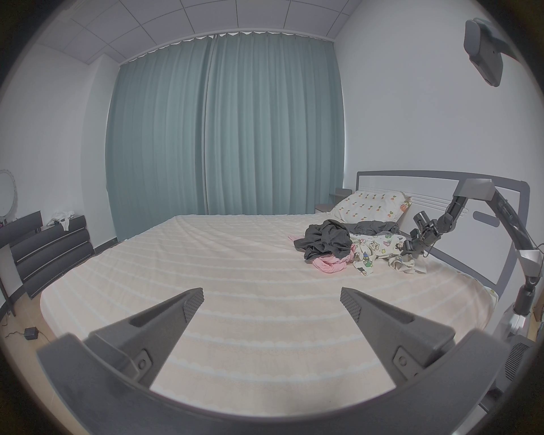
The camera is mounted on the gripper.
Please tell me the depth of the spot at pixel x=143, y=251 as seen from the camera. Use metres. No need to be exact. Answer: 0.65 metres
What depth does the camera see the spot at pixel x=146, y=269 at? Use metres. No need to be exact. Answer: 0.49 metres
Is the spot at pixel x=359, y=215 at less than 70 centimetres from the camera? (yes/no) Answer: no
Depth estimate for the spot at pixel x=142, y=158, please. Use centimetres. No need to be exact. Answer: 140 centimetres
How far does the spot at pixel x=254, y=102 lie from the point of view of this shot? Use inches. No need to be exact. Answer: 55 inches
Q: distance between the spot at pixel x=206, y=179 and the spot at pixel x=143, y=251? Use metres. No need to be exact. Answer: 1.08 metres
